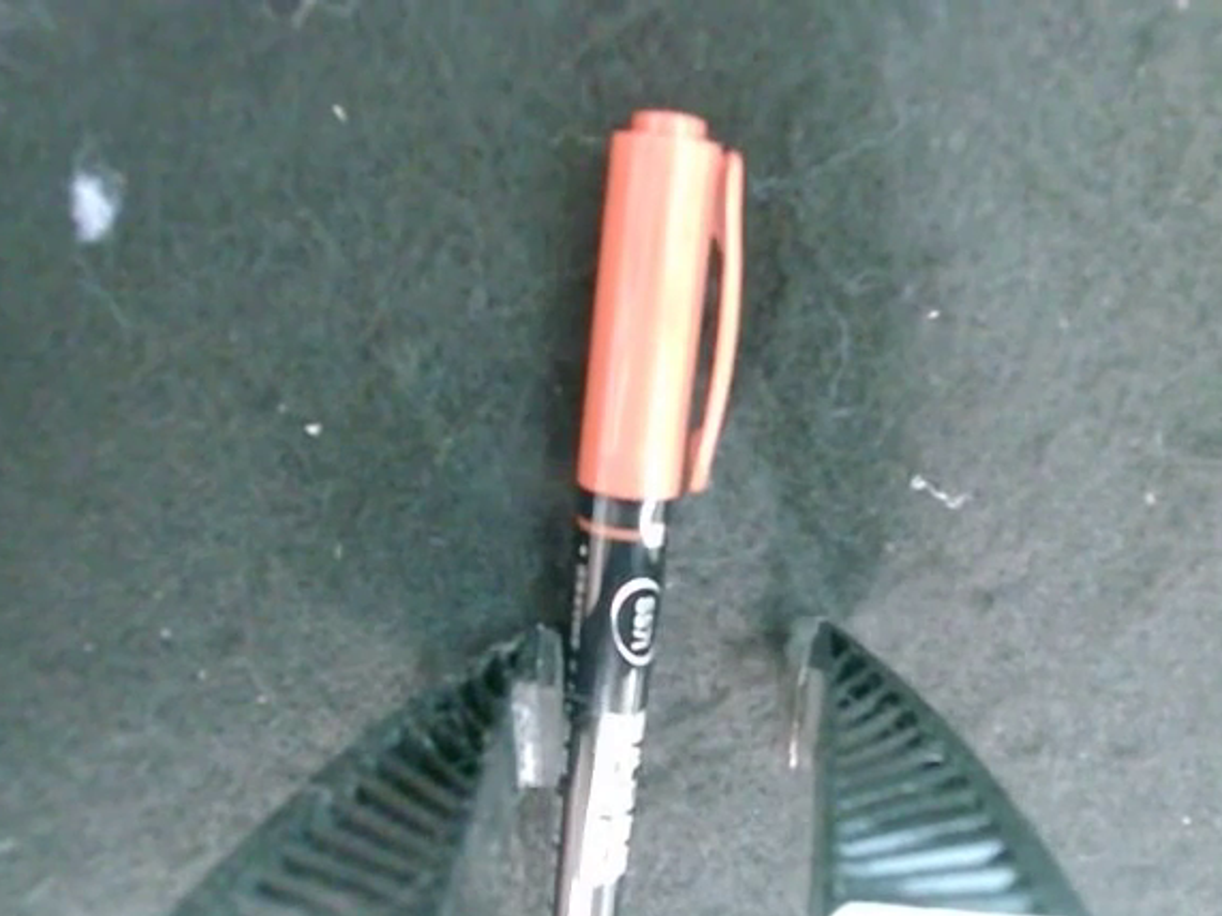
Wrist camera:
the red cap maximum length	0.043 metres.
